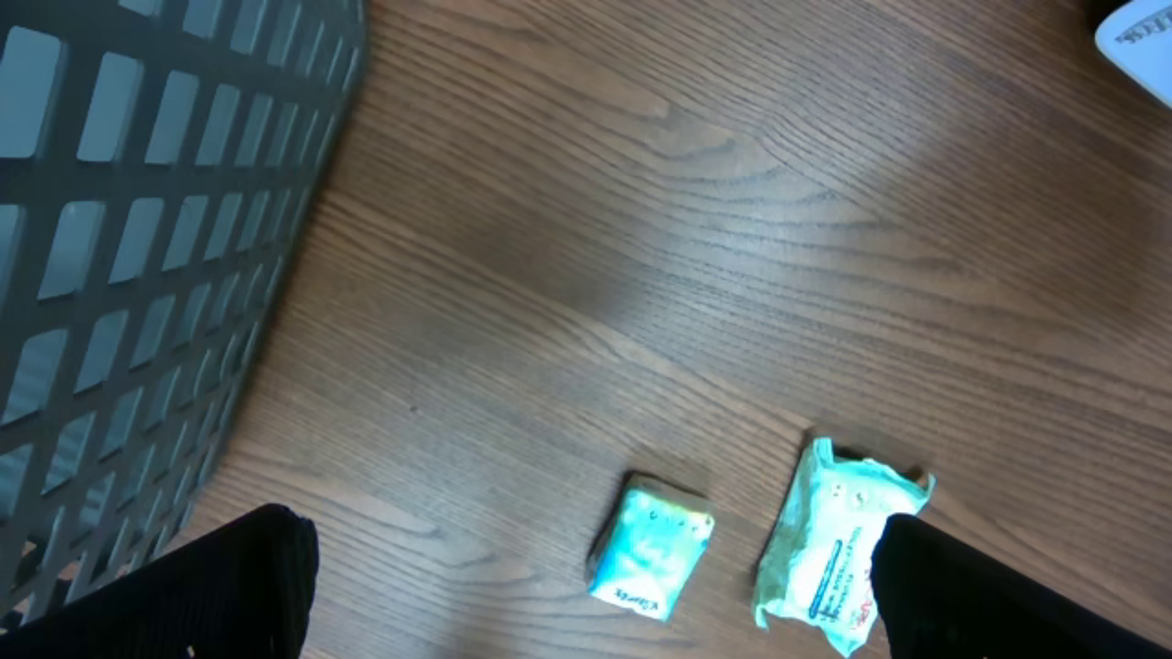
Question: How long is the small teal packet at (652,542) from one end to the other, in centimeters? Roughly is fine. Format: JSON
Answer: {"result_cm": 8}

Question: For a two-finger grasp, how wide is the small teal packet at (652,542), in centimeters? Roughly is fine. Format: JSON
Answer: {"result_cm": 5}

Question: How far into the scene is the crinkled bag, counting from the camera, in centimeters? Roughly is fine. Format: JSON
Answer: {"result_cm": 34}

